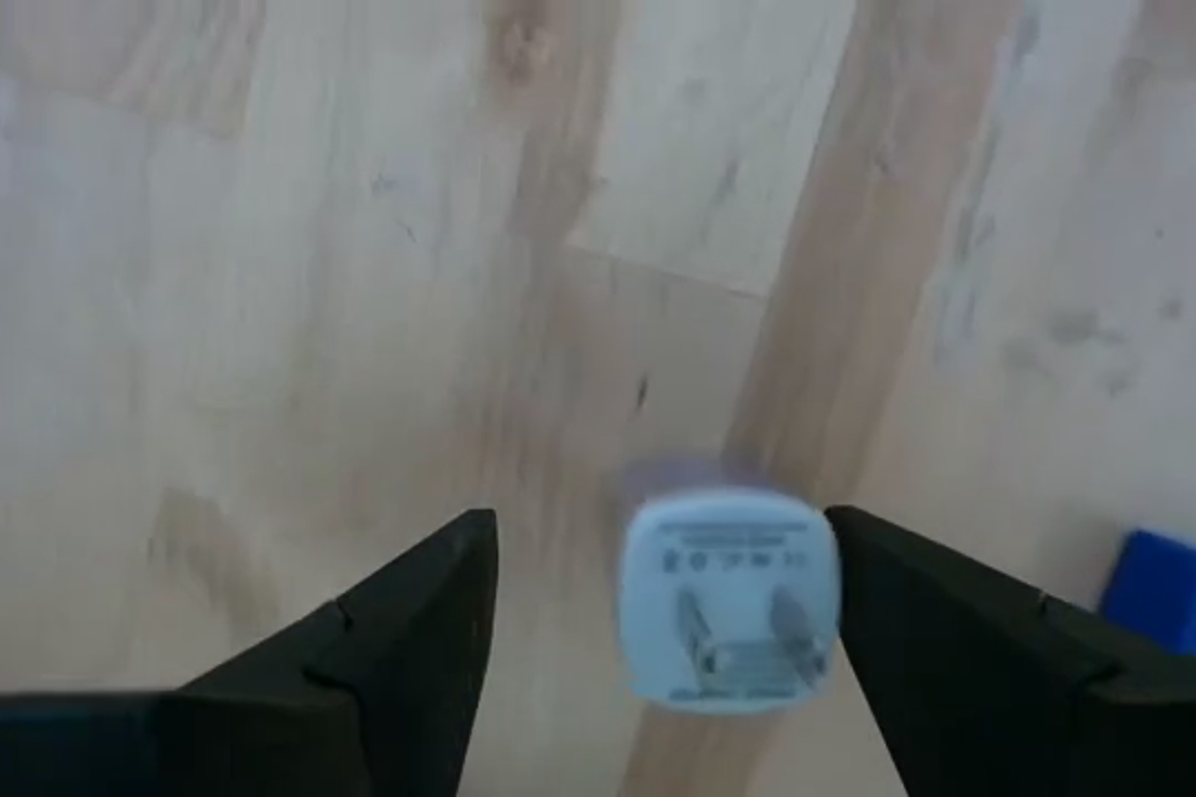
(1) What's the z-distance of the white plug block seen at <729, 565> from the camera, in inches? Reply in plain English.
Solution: The range from the camera to the white plug block seen at <729, 565> is 3.6 inches.
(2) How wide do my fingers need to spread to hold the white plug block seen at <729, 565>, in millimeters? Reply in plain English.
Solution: The estimated width of the white plug block seen at <729, 565> is 28 millimeters.
